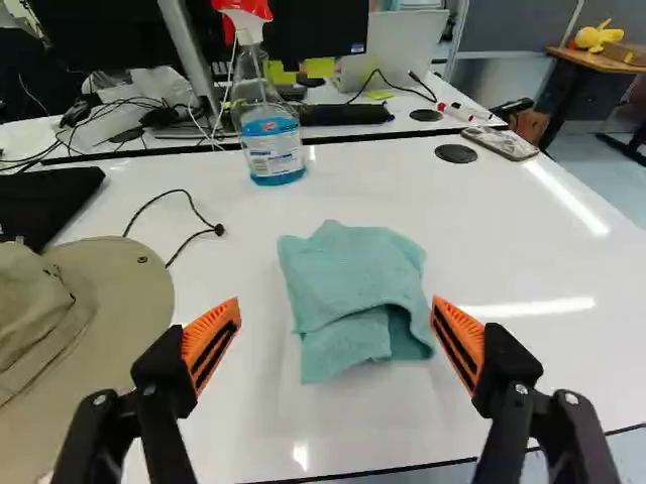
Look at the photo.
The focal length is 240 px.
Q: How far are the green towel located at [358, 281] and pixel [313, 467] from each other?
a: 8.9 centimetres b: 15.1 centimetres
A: b
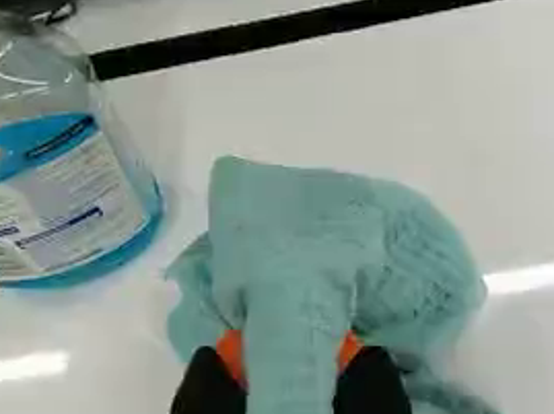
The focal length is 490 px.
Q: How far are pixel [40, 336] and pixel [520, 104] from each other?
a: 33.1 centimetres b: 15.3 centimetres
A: a
